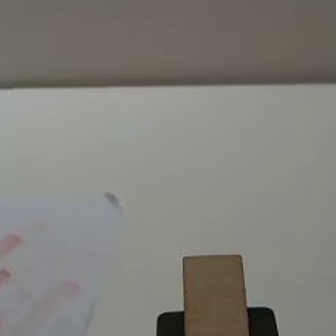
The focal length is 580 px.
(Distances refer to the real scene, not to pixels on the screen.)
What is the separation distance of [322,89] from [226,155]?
9.0 centimetres

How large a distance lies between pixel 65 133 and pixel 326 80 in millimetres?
200

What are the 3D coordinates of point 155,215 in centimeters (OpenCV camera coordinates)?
(-0.7, 2.9, 35.2)

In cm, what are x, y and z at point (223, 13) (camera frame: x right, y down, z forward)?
(4.0, -11.1, 41.9)

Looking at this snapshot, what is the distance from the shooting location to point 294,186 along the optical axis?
13.70 inches

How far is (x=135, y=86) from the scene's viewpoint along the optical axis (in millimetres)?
486

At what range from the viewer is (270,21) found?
41.3 centimetres

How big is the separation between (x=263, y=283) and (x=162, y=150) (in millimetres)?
131

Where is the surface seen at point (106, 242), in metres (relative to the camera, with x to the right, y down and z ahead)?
(-0.035, 0.044, 0.341)

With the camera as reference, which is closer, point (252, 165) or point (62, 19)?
point (252, 165)

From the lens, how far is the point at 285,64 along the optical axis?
43.5cm

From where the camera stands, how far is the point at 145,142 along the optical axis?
40.6 centimetres

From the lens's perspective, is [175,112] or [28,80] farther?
[28,80]

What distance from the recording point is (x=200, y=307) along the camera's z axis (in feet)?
0.507

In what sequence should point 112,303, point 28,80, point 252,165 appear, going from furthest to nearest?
point 28,80 > point 252,165 > point 112,303

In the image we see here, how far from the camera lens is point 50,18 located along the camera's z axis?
0.459 m

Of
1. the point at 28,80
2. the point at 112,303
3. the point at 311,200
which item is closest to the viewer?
the point at 112,303

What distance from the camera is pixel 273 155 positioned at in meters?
0.370

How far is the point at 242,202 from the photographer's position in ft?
1.138

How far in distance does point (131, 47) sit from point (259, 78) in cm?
10.3

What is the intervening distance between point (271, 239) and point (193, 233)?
1.79 inches
